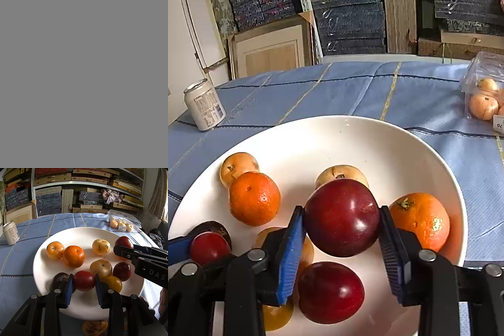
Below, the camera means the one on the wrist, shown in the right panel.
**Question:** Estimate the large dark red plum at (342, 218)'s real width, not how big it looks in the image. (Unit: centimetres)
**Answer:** 3.8 centimetres

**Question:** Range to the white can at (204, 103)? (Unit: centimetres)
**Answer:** 35.3 centimetres

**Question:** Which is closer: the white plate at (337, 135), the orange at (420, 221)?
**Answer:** The orange

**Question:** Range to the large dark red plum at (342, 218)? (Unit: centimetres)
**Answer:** 10.2 centimetres

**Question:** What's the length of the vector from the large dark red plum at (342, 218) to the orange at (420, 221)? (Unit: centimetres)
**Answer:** 5.5 centimetres

